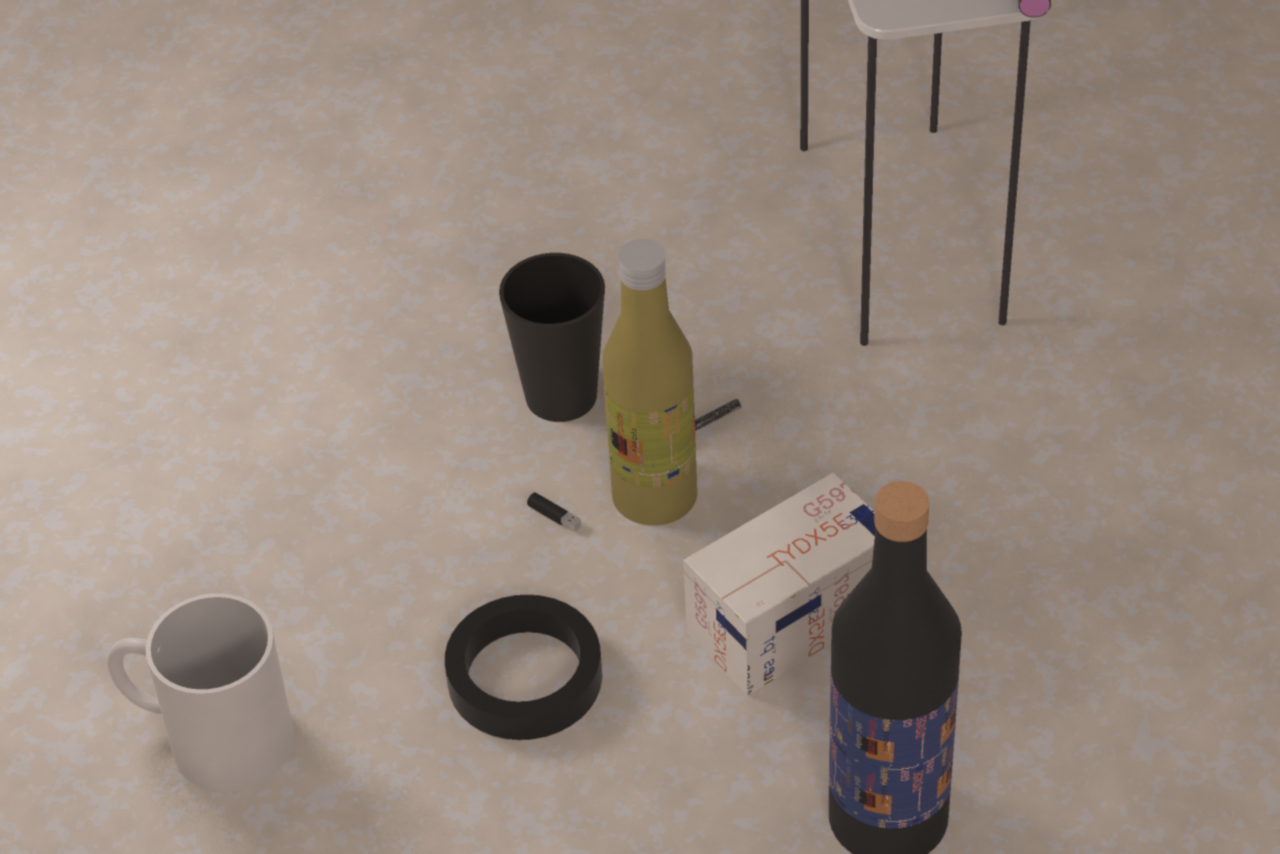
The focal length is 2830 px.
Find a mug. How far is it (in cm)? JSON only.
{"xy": [220, 720], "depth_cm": 176.6}
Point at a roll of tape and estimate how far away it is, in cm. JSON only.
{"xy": [531, 712], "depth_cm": 182.5}
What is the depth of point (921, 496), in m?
1.570
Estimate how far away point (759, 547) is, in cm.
184.2
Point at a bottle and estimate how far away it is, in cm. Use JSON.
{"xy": [649, 396], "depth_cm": 186.4}
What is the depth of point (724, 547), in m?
1.843
